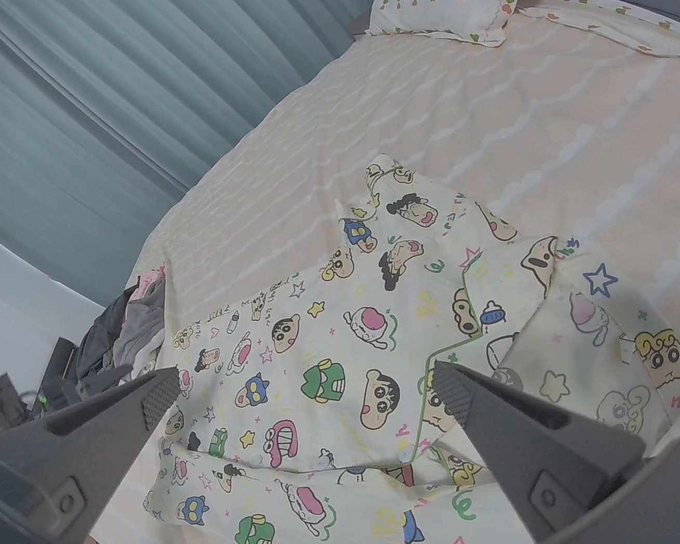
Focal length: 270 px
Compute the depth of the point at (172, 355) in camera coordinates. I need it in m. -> It's roughly 0.474 metres from the lens.
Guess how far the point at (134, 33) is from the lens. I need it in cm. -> Its depth is about 75.8 centimetres.
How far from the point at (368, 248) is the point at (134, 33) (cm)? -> Best guess: 158.0 centimetres.
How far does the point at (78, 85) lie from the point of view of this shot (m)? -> 0.804 metres.
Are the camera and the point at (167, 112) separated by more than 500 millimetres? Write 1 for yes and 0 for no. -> 1
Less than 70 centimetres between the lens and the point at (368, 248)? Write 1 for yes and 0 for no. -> 1
